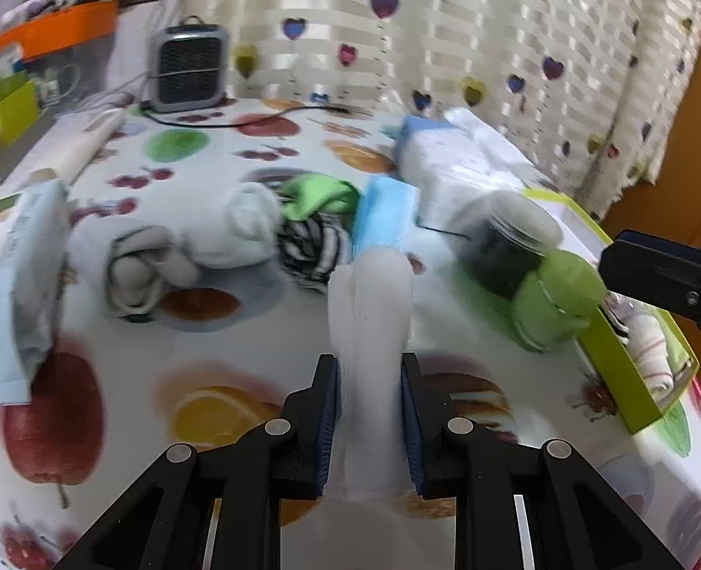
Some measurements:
Query: Distance from camera: which is greater, the spot at (301, 257) or the spot at (493, 70)?
Result: the spot at (493, 70)
Query: Work out how far the spot at (427, 269) is from the spot at (373, 113). Answer in cm.
Result: about 38.5 centimeters
Query: between the spot at (373, 113) and the spot at (592, 249) which is further from camera
Result: the spot at (373, 113)
Query: Could you estimate how far the spot at (427, 269) is from the camera (cm)?
Result: about 24.4 centimeters
Query: between the spot at (523, 227) and the spot at (367, 268) which is further from camera
Result: the spot at (523, 227)
